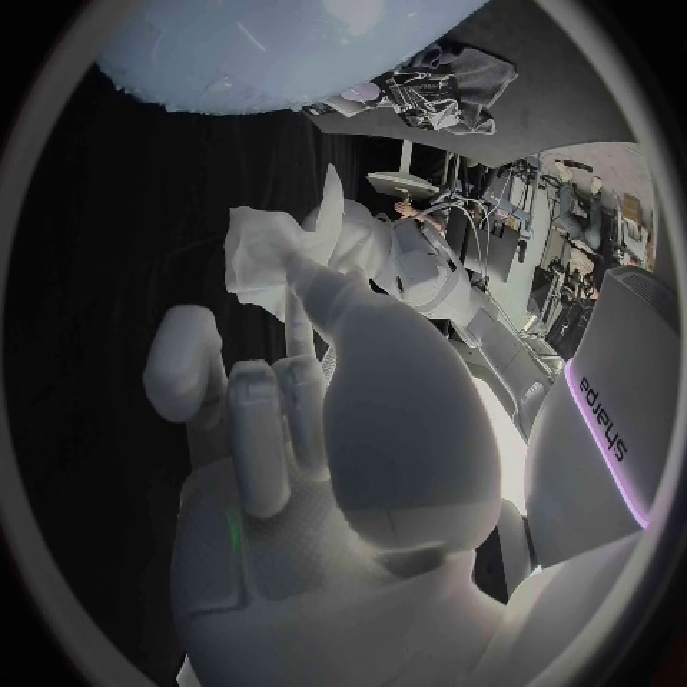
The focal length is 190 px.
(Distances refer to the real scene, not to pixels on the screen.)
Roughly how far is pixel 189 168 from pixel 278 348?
0.98 m

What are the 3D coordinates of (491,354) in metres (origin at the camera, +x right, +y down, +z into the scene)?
(0.395, 0.023, 0.402)

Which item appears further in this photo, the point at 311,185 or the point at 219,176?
the point at 311,185

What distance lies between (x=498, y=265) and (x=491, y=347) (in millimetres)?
1118

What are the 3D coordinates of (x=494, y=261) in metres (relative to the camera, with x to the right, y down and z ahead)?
(1.134, -0.477, 1.074)

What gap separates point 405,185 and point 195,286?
1587mm

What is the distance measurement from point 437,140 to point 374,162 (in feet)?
7.59

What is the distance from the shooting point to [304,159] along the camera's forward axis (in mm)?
962

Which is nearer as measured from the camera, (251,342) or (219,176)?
(219,176)

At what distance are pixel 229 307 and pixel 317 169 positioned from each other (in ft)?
3.33

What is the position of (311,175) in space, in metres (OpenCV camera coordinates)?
(-0.180, -0.907, 1.101)

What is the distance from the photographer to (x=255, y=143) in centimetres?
58.3

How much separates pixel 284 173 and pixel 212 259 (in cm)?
56.0

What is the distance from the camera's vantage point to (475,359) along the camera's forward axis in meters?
2.58

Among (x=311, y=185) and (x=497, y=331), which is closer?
(x=497, y=331)

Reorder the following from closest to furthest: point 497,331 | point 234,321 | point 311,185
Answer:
point 497,331 → point 234,321 → point 311,185

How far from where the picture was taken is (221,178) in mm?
498

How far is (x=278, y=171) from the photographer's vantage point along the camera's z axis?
783 mm

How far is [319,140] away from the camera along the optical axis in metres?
1.06

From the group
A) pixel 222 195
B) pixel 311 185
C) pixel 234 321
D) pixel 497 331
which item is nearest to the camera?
pixel 497 331

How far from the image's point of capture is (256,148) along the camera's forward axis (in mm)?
598

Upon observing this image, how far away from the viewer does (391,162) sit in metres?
2.12

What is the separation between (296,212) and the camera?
3.488ft
